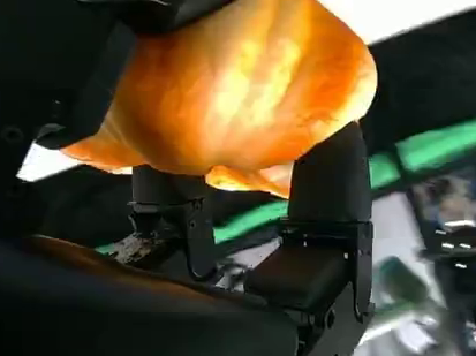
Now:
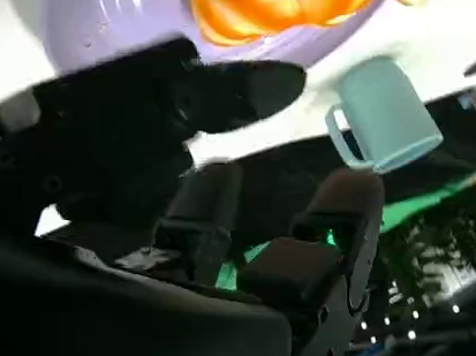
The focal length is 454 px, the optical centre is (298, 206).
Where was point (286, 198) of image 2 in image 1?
[447, 85]
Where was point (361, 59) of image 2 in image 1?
out of view
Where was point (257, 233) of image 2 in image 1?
[412, 123]
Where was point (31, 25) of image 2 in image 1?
out of view
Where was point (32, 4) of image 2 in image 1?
out of view
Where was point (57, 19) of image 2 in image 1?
out of view
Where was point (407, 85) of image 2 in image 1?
out of view
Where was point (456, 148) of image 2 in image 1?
out of view
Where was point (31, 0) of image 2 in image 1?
out of view
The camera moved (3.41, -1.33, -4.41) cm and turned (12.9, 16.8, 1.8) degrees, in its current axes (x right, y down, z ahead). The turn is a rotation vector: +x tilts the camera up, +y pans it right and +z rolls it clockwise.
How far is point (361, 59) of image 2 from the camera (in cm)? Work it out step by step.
Match in image 1: out of view, so can't triangulate
Depth by eye ≈ 42.5 cm
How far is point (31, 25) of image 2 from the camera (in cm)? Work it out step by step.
Match in image 1: out of view, so can't triangulate
Depth by eye ≈ 20.9 cm
